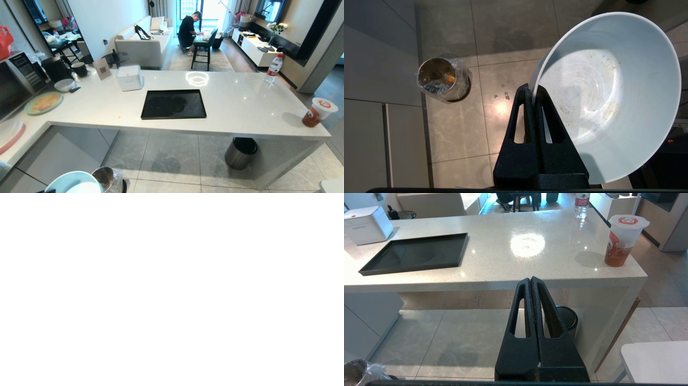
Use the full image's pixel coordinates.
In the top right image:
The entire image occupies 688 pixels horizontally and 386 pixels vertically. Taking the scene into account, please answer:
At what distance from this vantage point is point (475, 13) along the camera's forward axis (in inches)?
47.56

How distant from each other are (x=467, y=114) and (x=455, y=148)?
0.235 metres

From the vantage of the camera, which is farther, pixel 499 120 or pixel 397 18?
pixel 499 120

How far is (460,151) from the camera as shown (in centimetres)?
112.8

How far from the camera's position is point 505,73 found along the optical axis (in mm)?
1193

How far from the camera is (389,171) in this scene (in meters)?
0.698

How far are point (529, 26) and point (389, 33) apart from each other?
835 mm

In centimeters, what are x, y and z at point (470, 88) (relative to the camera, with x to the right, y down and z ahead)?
(-30.9, -7.0, 116.6)

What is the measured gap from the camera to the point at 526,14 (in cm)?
123.8

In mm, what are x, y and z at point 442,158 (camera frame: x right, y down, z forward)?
(-478, 383, 1117)

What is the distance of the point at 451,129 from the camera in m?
1.136

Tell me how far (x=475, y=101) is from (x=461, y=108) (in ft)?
0.311

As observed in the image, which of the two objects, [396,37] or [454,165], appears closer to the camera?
[396,37]

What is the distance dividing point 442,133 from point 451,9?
84.7 cm

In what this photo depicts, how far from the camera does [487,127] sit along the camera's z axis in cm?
115.3

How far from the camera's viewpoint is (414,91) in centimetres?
98.0

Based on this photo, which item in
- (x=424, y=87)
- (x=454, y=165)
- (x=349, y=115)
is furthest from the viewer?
(x=454, y=165)
